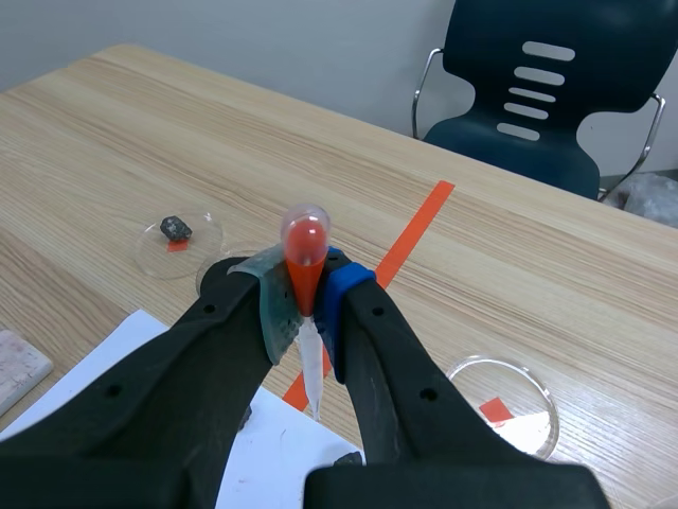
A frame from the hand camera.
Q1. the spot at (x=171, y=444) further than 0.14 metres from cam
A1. Nope

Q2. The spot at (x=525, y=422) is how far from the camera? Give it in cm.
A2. About 32.0 centimetres

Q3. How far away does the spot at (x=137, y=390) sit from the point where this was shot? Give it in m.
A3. About 0.062 metres

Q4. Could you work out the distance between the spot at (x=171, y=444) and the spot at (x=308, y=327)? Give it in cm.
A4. About 5.9 centimetres

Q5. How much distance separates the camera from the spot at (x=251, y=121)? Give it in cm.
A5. About 59.0 centimetres

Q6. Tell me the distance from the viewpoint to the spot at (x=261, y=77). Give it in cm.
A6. About 113.0 centimetres

